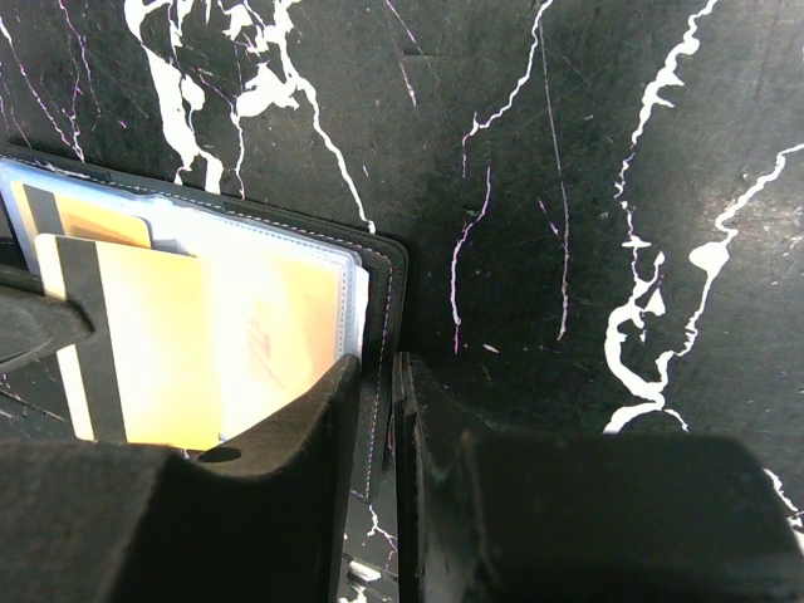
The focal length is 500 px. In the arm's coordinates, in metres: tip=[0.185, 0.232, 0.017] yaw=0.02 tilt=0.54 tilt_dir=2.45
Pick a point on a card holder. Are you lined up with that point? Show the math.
Card holder: at (383, 256)
Spot straight below the gripper: (377, 359)
Error right in the picture ≈ 0.002 m
Error up in the picture ≈ 0.034 m
Picture right, in the arm's axes = (cos(yaw), sin(yaw)) = (cos(0.02), sin(0.02)) = (1.000, 0.020)
Picture up, in the arm's axes = (-sin(yaw), cos(yaw)) = (-0.020, 1.000)
Move = error right * picture right + error up * picture up = 0.002 * (1.000, 0.020) + 0.034 * (-0.020, 1.000) = (0.001, 0.034) m
Goal = tip + move = (0.185, 0.232) + (0.001, 0.034) = (0.186, 0.266) m
Length of the move = sqrt(0.001^2 + 0.034^2) = 0.034 m
Lined up (within 0.02 m)? 0.034 >= 0.02, so no
